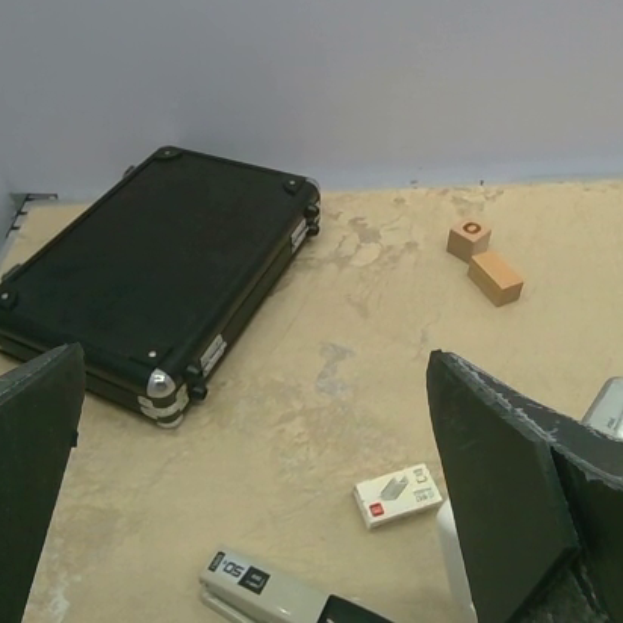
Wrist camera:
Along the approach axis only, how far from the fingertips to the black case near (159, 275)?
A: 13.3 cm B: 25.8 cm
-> B
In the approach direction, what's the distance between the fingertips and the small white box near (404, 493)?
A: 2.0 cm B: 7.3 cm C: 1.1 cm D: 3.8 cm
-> B
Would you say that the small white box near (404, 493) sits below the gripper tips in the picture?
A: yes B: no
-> A
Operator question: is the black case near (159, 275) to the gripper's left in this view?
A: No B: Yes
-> B
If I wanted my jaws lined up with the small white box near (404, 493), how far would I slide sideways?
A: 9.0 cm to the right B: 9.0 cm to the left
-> A
